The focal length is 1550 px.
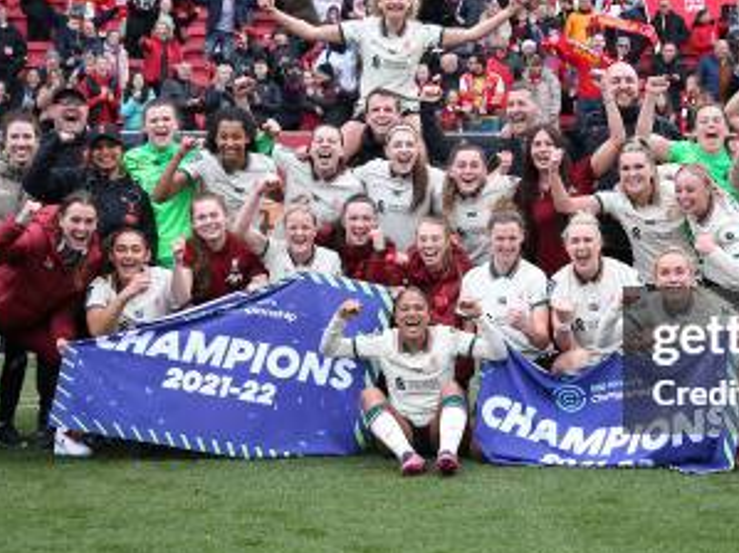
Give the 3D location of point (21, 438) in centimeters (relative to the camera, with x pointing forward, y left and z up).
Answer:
(914, 200, -93)

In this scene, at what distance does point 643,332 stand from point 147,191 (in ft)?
10.7

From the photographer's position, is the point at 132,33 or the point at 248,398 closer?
the point at 248,398

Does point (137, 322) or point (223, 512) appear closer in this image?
point (223, 512)

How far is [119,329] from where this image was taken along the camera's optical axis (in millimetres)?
8653

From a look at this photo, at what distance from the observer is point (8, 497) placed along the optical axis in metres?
7.15

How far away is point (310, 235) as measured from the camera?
8.69 meters

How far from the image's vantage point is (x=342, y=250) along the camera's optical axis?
9.08 metres

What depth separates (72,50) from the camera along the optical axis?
19.0m

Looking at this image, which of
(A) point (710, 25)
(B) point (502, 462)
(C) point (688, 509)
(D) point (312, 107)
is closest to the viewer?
(C) point (688, 509)

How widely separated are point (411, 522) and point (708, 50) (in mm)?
14353

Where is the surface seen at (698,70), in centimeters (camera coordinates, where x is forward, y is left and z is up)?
(1796, -388, 243)

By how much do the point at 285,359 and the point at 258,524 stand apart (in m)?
2.19

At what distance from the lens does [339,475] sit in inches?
304

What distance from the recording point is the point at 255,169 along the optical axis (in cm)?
930

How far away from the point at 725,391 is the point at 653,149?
1928 millimetres

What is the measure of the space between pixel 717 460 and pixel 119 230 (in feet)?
11.5

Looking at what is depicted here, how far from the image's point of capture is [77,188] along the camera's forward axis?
8910mm

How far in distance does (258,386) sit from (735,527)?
10.2 feet

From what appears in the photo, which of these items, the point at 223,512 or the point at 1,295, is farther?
the point at 1,295

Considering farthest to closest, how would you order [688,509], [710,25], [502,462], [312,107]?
[710,25] > [312,107] > [502,462] > [688,509]

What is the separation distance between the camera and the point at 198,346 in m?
8.49

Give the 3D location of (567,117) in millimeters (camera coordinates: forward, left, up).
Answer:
(16014, -2064, 1665)
